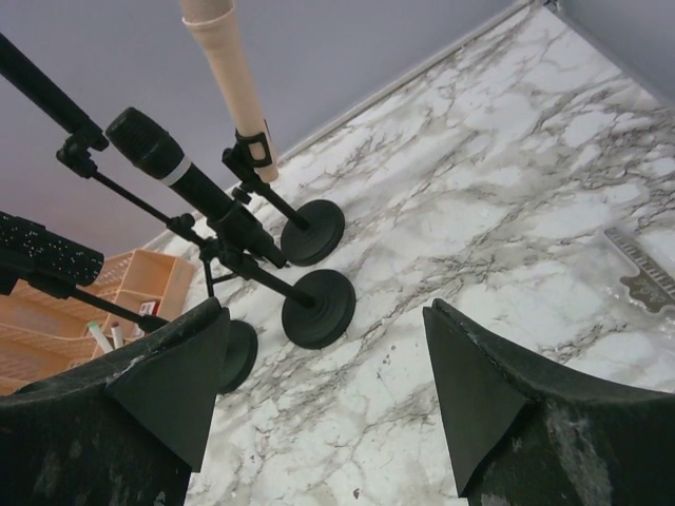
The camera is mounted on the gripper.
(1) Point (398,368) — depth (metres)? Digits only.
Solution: 0.462
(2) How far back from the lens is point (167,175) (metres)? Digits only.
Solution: 0.394
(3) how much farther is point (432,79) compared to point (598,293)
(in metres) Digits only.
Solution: 0.279
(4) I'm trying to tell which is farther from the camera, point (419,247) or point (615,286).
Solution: point (419,247)
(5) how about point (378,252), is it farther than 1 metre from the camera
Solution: nope
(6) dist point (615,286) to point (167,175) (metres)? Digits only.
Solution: 0.436
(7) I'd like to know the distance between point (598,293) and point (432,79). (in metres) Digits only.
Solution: 0.437
